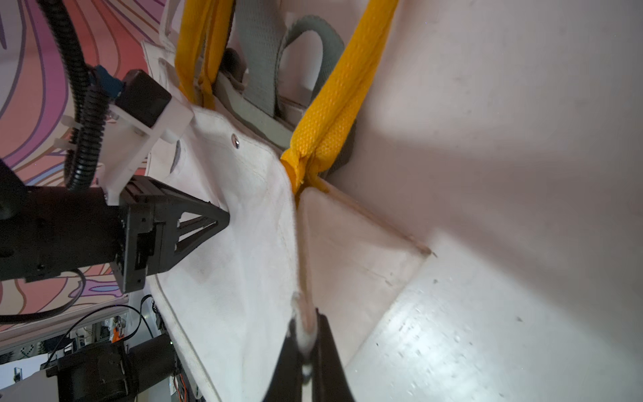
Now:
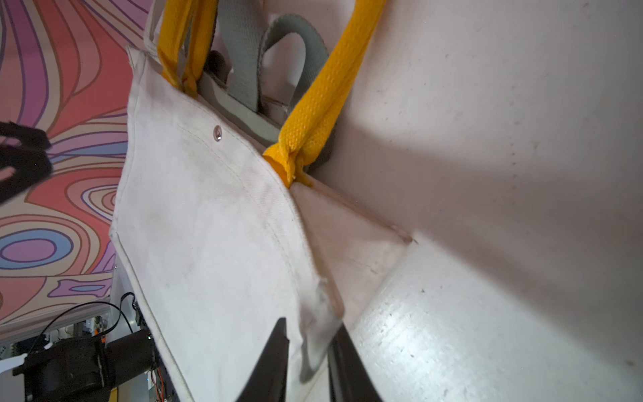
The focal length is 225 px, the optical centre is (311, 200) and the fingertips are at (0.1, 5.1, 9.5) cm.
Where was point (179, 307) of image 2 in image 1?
[200, 313]
